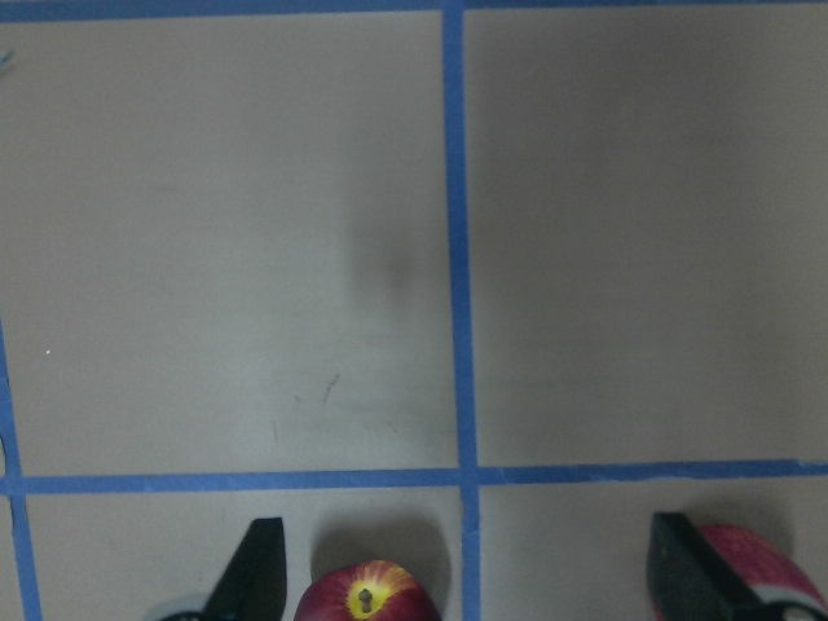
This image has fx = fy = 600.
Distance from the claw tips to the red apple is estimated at 0.15 m.
